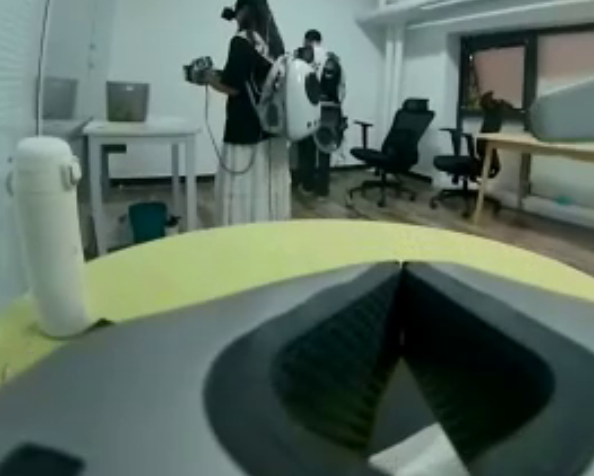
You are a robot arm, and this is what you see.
Input: How far is the spot at 233,197 from where the picture was taken?
A) 4.1m
B) 0.9m
C) 1.9m
D) 0.4m
Output: C)
Input: How far into the scene is the spot at 89,95, counting from the camera?
A) 3.6m
B) 1.8m
Output: B)
Input: Is it more than 5m from the camera to the spot at 459,98?
A) No
B) Yes
Output: A)
Input: The spot at 134,37 is less than 6m from camera, true?
A) Yes
B) No
Output: A)
